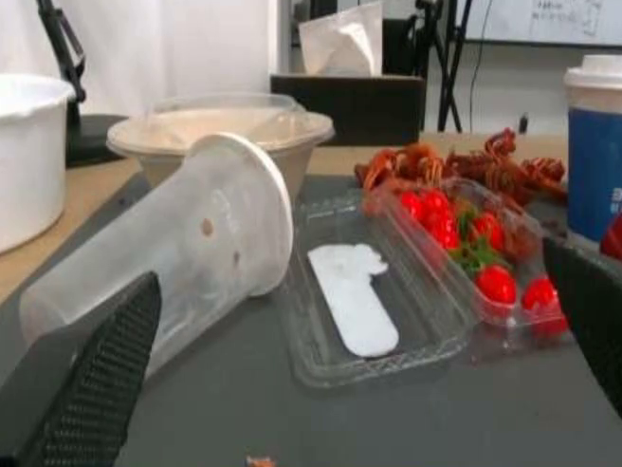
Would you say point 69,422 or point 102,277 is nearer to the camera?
point 69,422

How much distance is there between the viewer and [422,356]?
0.253 meters

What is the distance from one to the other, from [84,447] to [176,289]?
161 mm

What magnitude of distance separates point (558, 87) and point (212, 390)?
3.062 meters

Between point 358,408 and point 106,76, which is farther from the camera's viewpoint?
point 106,76

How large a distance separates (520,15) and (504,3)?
0.103 meters

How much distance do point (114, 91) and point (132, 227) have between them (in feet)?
1.951

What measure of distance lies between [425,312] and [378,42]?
0.480 m

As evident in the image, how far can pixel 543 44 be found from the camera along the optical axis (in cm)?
250.2

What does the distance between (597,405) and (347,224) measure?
225mm

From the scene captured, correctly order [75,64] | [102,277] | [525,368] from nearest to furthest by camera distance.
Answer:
[102,277] < [525,368] < [75,64]

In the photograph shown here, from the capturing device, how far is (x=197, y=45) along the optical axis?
0.710 m

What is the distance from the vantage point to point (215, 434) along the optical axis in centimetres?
22.2

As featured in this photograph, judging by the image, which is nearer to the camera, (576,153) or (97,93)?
(576,153)

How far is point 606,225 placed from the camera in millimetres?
371

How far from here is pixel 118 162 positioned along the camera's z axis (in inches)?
23.60

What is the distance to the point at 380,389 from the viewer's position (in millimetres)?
251

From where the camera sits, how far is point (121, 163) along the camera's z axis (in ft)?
1.969

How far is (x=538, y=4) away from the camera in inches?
95.86

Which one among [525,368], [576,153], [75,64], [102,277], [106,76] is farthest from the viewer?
[106,76]

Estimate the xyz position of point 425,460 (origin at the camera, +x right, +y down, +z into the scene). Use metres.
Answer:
(0.052, 0.078, 0.212)

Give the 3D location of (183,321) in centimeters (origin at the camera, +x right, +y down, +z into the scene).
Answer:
(-6.7, 3.5, 24.5)

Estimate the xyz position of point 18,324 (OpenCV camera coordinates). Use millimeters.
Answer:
(-188, 44, 295)
